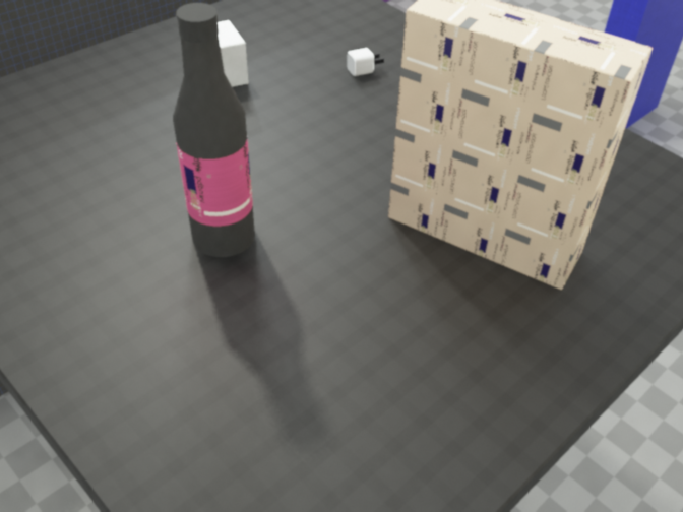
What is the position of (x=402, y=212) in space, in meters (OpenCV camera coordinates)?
(0.061, -0.043, 0.744)

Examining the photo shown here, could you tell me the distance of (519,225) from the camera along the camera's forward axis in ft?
2.207

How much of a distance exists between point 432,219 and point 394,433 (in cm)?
23.1

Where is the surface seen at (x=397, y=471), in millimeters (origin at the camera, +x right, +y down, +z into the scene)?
(42, 161, 559)

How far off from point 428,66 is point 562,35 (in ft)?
0.363

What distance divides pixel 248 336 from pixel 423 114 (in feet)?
0.806

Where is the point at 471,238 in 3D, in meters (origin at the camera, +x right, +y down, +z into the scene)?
(0.124, -0.017, 0.715)

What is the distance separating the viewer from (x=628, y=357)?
63.9 cm

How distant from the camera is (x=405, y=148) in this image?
0.692 meters

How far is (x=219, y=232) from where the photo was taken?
2.271ft

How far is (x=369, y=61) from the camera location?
0.937 metres

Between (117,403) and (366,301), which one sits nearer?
(117,403)

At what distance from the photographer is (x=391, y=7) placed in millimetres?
1083

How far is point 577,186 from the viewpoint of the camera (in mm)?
614

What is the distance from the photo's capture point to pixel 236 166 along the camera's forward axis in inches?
25.59

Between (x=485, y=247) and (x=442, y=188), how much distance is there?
2.82 inches

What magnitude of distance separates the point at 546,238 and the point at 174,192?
0.376 m

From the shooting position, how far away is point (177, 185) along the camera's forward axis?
788 millimetres

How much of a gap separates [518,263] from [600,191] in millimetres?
102
